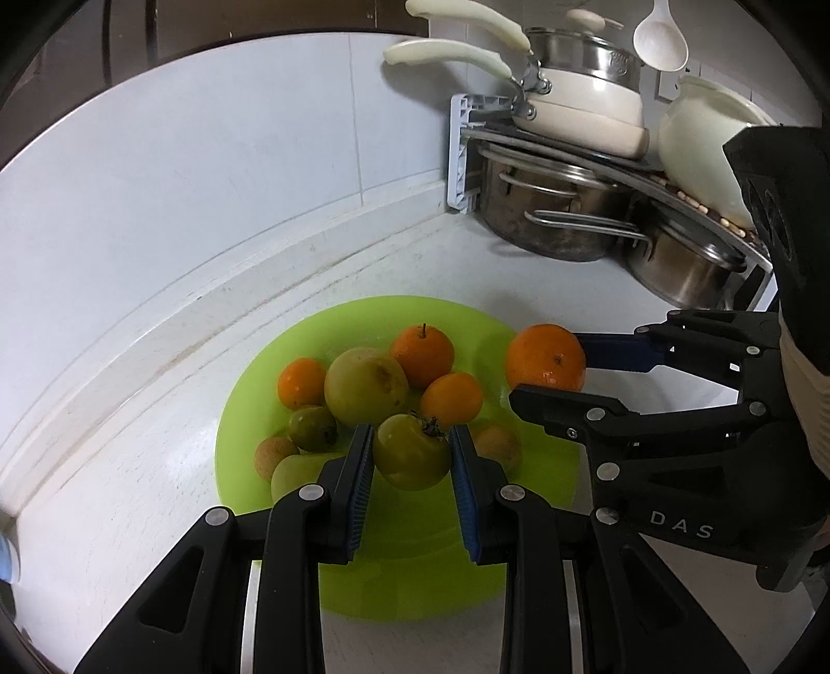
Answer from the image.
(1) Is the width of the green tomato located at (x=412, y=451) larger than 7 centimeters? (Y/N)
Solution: N
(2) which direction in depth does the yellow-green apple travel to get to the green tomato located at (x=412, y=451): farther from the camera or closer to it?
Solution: closer
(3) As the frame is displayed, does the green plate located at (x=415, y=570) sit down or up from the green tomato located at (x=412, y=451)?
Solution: down
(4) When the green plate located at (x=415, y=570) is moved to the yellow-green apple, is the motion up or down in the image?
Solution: up
